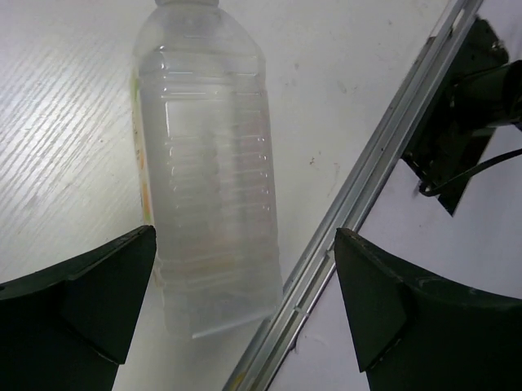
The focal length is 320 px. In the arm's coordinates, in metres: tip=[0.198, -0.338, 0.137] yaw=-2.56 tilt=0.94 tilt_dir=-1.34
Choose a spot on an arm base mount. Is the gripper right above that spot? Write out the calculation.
Arm base mount: pixel (461, 106)
Where the gripper would land: (215, 225)
Offset right in the image: about 0.297 m
Offset up in the image: about 0.115 m
Image right, in the arm's axes = (cos(yaw), sin(yaw)) = (cos(-2.56), sin(-2.56)) = (-0.836, -0.549)
Image up, in the arm's axes = (-sin(yaw), cos(yaw)) = (0.549, -0.836)
Move = offset right * image right + offset up * image up = 0.297 * (-0.836, -0.549) + 0.115 * (0.549, -0.836) = (-0.185, -0.259) m
Goal = tip + move = (0.198, -0.338) + (-0.185, -0.259) = (0.013, -0.597) m
Length of the move = sqrt((-0.185)^2 + (-0.259)^2) = 0.318 m
Lined up (within 0.02 m)? 0.318 >= 0.02, so no
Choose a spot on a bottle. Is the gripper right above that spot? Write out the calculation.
Bottle: pixel (208, 163)
Where the gripper would land: (215, 225)
Offset right in the image: about -0.005 m
Offset up in the image: about 0.036 m
Image right, in the arm's axes = (cos(yaw), sin(yaw)) = (cos(-2.56), sin(-2.56)) = (-0.836, -0.549)
Image up, in the arm's axes = (-sin(yaw), cos(yaw)) = (0.549, -0.836)
Move = offset right * image right + offset up * image up = -0.005 * (-0.836, -0.549) + 0.036 * (0.549, -0.836) = (0.024, -0.027) m
Goal = tip + move = (0.198, -0.338) + (0.024, -0.027) = (0.222, -0.365) m
Length of the move = sqrt(0.024^2 + (-0.027)^2) = 0.036 m
Lined up (within 0.02 m)? 0.036 >= 0.02, so no
